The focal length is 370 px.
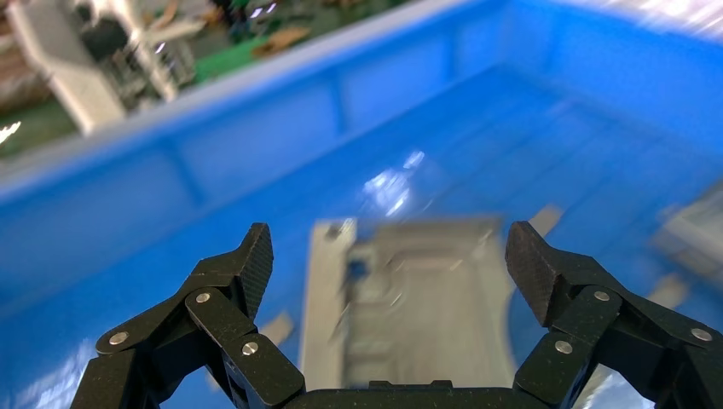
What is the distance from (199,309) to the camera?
100 mm
